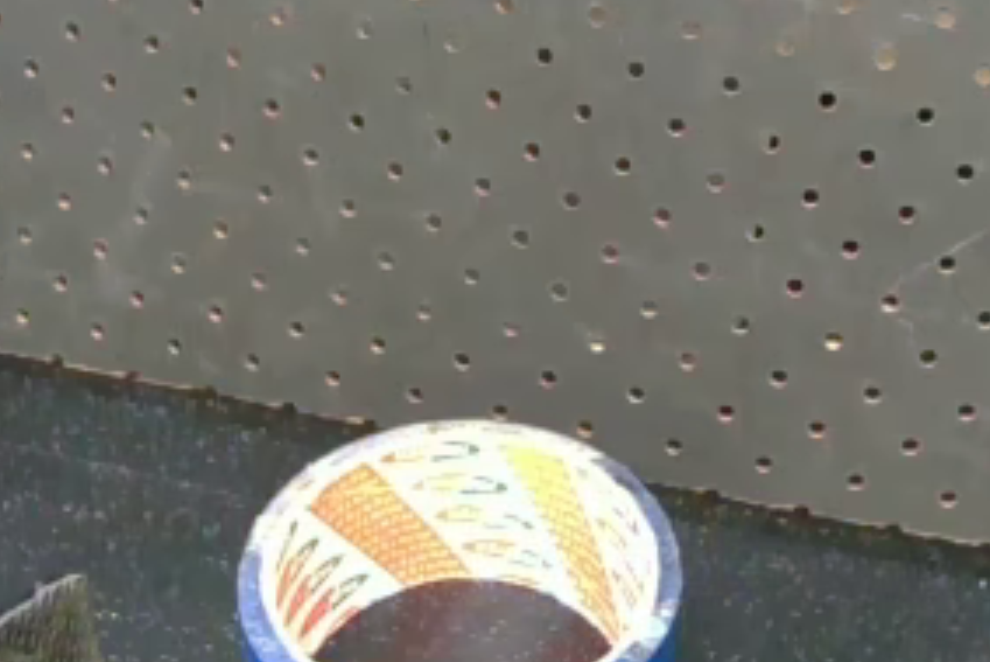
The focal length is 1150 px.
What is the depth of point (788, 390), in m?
0.330
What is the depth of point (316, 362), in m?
0.350
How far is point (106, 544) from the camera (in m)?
0.298
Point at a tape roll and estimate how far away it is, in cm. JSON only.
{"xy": [442, 506], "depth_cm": 28.0}
